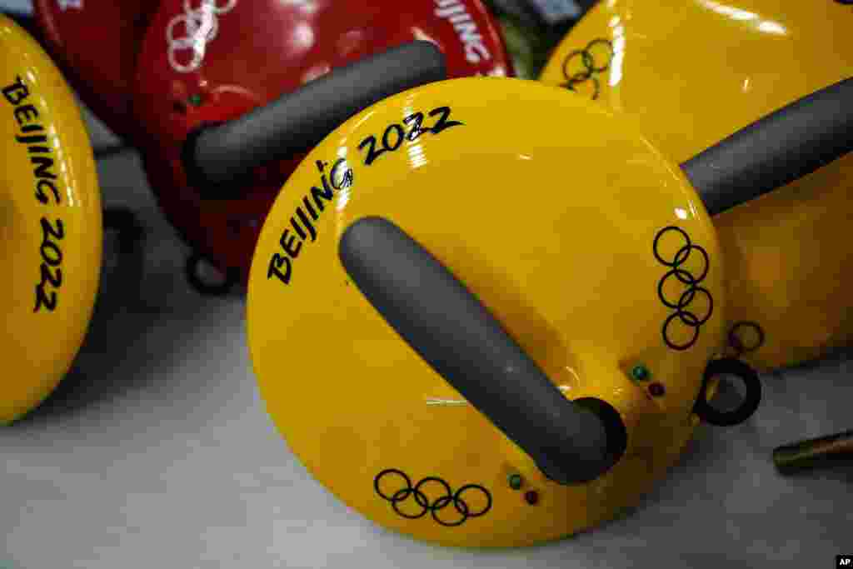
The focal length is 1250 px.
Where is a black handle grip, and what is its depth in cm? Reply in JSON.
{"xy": [471, 351], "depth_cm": 52.9}
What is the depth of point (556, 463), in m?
0.546
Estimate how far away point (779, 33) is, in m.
0.649
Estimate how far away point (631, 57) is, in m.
0.684
